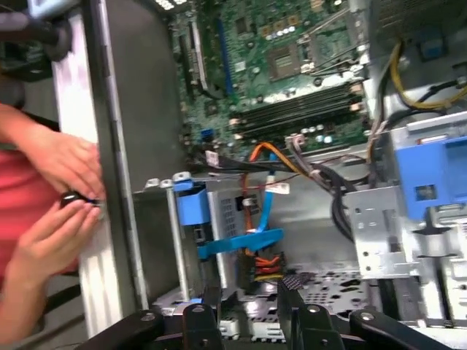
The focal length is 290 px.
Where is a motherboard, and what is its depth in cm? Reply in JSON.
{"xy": [270, 71], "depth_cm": 37.4}
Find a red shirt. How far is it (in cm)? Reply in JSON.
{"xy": [28, 196], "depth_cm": 64.1}
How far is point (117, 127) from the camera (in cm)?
28.4
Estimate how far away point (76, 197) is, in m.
0.490
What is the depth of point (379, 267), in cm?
19.6
